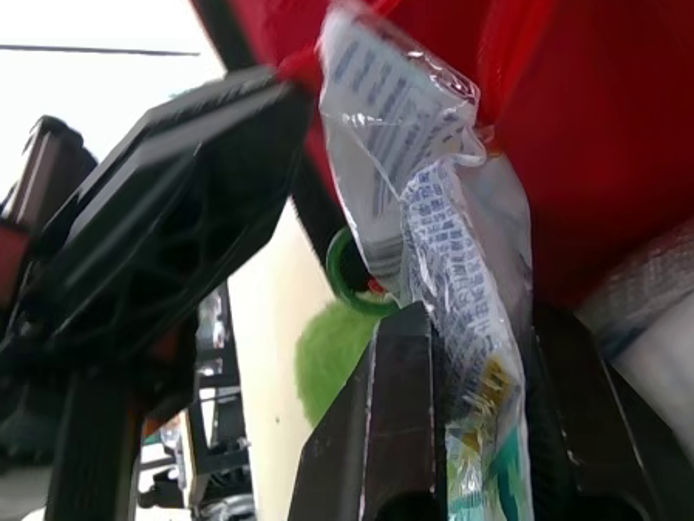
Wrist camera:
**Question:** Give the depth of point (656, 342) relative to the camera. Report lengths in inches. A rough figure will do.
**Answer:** Around 3 in.

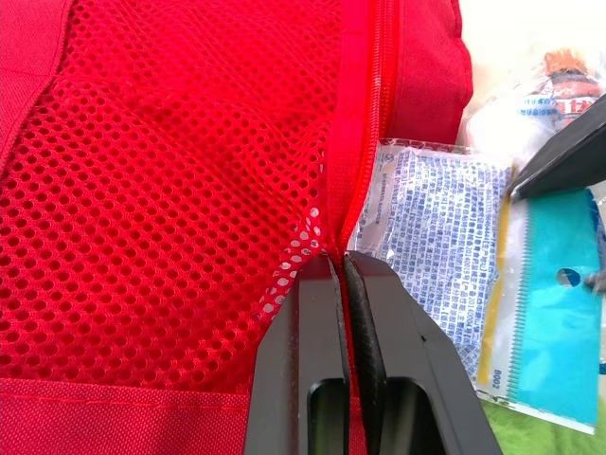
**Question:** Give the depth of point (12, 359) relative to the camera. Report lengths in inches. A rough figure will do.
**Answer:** Around 3 in.

